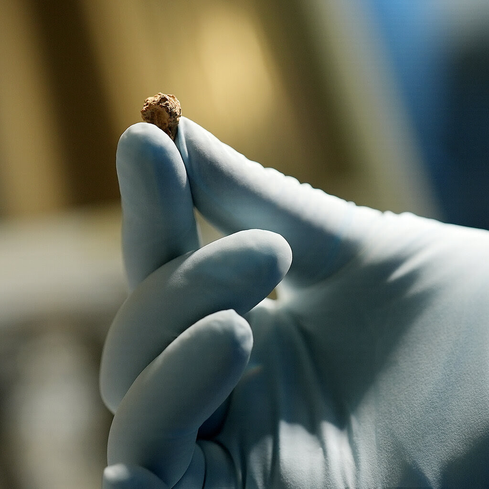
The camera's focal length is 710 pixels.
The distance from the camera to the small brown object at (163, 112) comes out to 18.2 centimeters.
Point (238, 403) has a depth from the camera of 19.8 centimeters.
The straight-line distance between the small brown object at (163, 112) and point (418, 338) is 9.0 centimeters.
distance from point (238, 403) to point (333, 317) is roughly 3.6 centimeters
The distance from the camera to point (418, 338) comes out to 18.9 centimeters.
